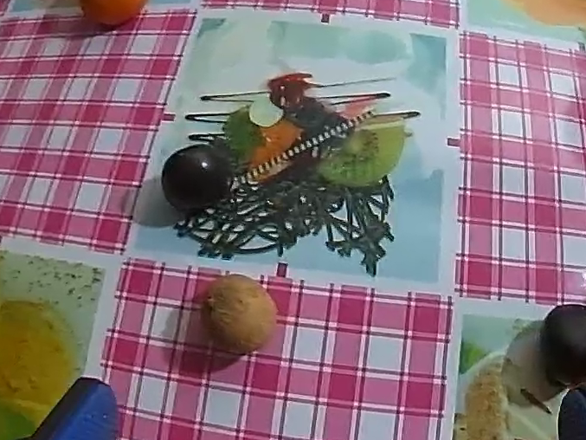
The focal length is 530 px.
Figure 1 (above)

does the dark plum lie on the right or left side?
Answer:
left
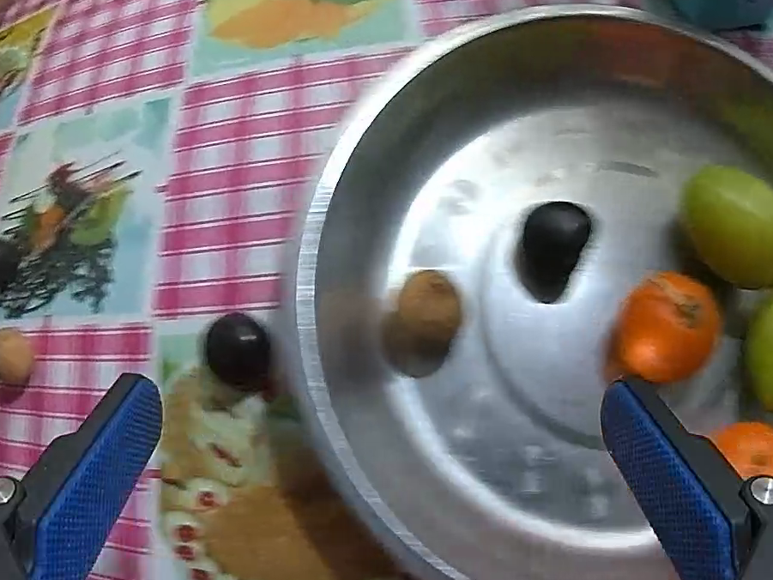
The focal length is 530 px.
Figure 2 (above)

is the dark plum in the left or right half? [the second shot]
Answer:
right
